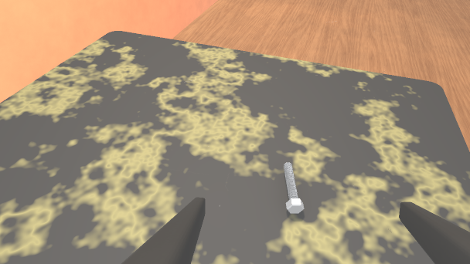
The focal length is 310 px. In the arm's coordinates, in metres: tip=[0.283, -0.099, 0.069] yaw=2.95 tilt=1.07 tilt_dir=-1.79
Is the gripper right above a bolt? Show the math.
Bolt: pixel (294, 201)
Where the gripper would land if it went straight down: (288, 257)
Offset right in the image ≈ 0.004 m
Offset up in the image ≈ 0.030 m
Image right, in the arm's axes = (cos(yaw), sin(yaw)) = (cos(2.95), sin(2.95)) = (-0.982, 0.190)
Image up, in the arm's axes = (-sin(yaw), cos(yaw)) = (-0.190, -0.982)
Move = offset right × image right + offset up × image up = 0.004 × (-0.982, 0.190) + 0.030 × (-0.190, -0.982) = (-0.010, -0.029) m
Goal = tip + move = (0.283, -0.099) + (-0.010, -0.029) = (0.273, -0.128) m
Length of the move = √((-0.010)² + (-0.029)²) = 0.031 m
Lined up (within 0.02 m)? 0.031 ≥ 0.02, so no
